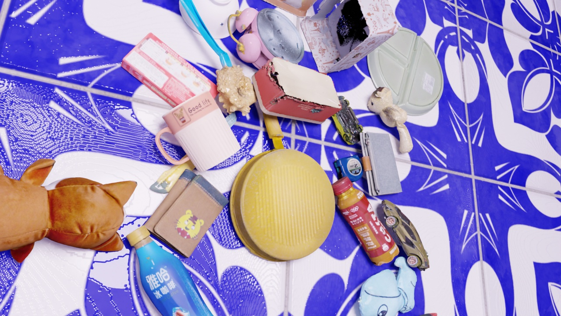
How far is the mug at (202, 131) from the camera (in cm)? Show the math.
Endpoints: (162, 155), (225, 118)
Actual span ≈ 11.5 cm
Span in the image = √((225 - 162)² + (155 - 118)²) = 73 px
Focal length ≈ 400 px
Distance = focal length · actual span / span in the image = 400 · 11.5 / 73 = 63.0 cm
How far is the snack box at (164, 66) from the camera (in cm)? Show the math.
Endpoints: (141, 40), (214, 98)
Actual span ≈ 15.8 cm
Span in the image = √((214 - 141)² + (98 - 40)²) = 93 px
Distance = focal length · actual span / span in the image = 400 · 15.8 / 93 = 68.0 cm
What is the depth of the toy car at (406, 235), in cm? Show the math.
Endpoints: (383, 200), (426, 269)
Actual span ≈ 16.1 cm
Span in the image = √((426 - 383)² + (269 - 200)²) = 81 px
Distance = focal length · actual span / span in the image = 400 · 16.1 / 81 = 79.5 cm
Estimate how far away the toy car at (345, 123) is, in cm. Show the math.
Endpoints: (338, 97), (359, 137)
Actual span ≈ 9.2 cm
Span in the image = √((359 - 338)² + (137 - 97)²) = 45 px
Distance = focal length · actual span / span in the image = 400 · 9.2 / 45 = 81.8 cm
